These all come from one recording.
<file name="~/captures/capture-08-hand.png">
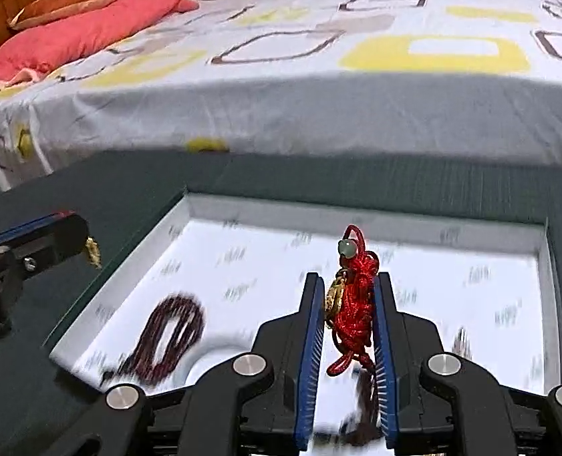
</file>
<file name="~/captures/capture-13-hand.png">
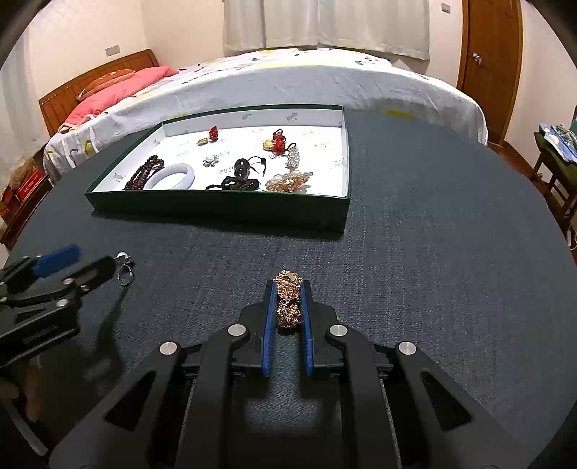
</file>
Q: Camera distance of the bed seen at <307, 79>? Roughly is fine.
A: About 42 cm
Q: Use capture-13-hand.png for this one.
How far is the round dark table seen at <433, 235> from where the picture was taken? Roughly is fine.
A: About 16 cm
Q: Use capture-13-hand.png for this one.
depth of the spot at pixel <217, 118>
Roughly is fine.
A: About 32 cm
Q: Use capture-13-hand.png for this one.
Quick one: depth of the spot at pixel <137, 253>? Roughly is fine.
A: About 17 cm
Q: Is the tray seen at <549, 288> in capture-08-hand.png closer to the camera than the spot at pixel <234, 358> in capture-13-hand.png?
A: No
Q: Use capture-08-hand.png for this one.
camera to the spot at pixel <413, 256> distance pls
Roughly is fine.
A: About 31 cm
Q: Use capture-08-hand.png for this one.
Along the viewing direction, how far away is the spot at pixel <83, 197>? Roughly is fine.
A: About 52 cm
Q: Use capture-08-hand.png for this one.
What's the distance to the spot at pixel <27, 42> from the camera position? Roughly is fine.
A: About 109 cm
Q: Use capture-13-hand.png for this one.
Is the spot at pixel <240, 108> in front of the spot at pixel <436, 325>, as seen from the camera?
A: No
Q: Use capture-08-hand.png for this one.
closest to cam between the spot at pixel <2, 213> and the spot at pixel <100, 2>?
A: The spot at pixel <2, 213>
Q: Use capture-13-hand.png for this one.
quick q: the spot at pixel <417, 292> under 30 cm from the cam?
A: Yes
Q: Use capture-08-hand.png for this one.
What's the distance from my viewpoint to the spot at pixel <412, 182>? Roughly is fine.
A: About 43 cm
